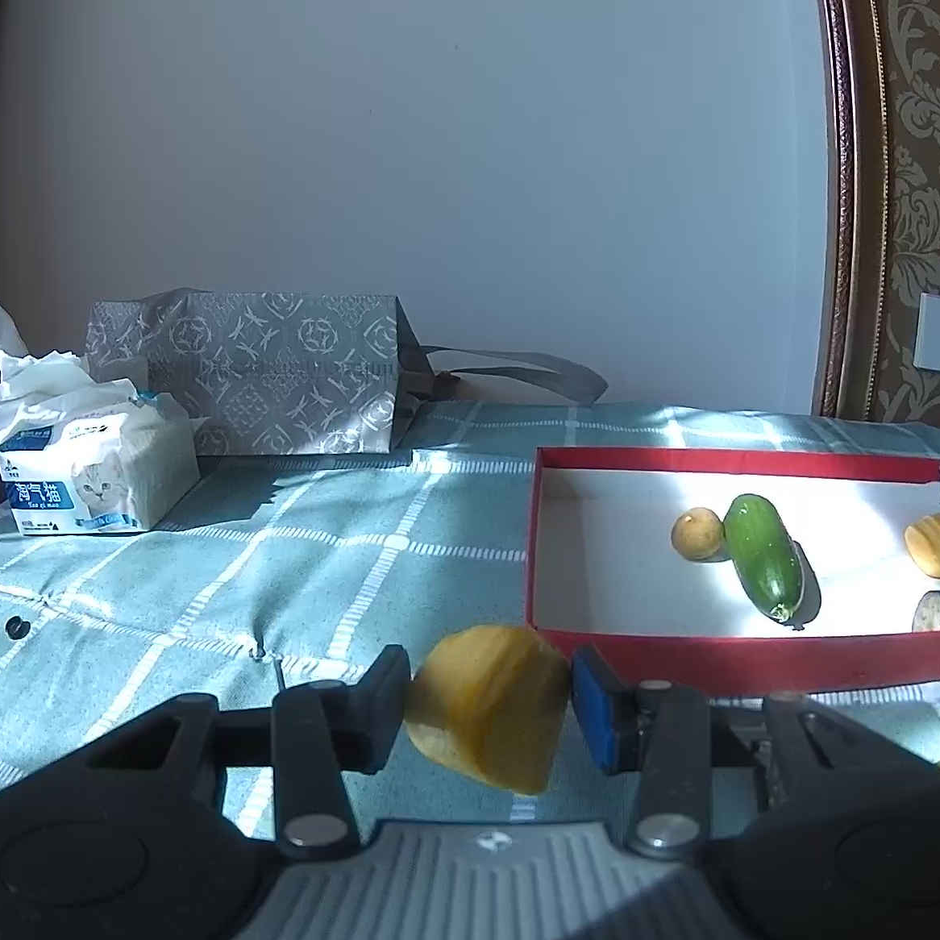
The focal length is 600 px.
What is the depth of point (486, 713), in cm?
13.3
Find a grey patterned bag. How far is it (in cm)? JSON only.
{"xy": [255, 380], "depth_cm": 43.2}
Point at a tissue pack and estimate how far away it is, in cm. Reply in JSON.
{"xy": [93, 476], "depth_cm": 32.3}
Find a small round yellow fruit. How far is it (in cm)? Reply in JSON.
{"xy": [698, 533], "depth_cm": 29.6}
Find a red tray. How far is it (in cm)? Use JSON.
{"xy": [811, 666], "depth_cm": 20.8}
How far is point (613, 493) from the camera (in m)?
0.37
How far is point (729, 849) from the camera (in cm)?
5.5
